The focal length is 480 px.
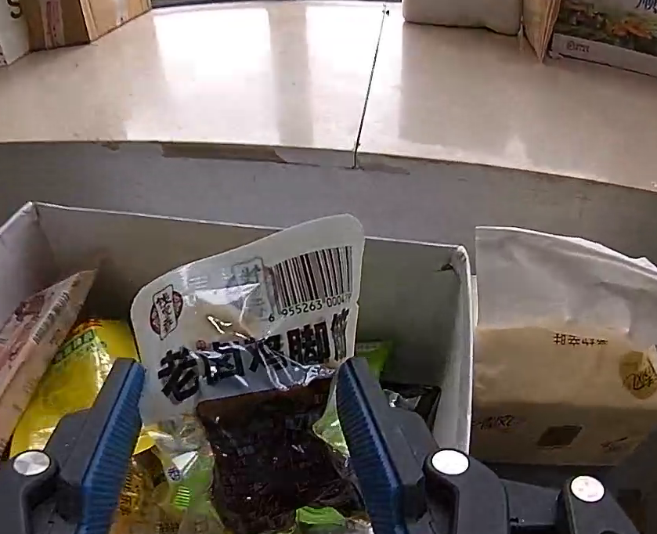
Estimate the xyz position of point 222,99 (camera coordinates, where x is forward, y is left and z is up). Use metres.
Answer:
(0.387, 0.088, 0.143)

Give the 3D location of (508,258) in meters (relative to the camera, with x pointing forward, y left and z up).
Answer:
(0.242, -0.095, 0.004)

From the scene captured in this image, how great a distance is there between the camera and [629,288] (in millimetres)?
216

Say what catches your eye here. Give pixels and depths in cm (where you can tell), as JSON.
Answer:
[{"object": "tissue pack", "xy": [567, 372], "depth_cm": 23.8}, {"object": "white box", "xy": [461, 333]}]

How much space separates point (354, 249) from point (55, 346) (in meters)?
0.221

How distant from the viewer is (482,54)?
1.608ft

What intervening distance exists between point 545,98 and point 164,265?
1.187 feet

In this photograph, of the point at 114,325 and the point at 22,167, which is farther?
the point at 22,167

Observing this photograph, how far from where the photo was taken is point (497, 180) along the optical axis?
0.305 m

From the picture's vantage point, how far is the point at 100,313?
336mm

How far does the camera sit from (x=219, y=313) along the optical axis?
11.8 centimetres

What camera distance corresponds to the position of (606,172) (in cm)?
30.1

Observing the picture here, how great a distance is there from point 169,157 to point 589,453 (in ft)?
1.170

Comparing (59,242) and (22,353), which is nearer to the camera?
(22,353)

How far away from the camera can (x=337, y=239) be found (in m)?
0.134

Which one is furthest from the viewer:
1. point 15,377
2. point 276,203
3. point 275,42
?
point 275,42

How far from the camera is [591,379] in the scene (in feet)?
0.768
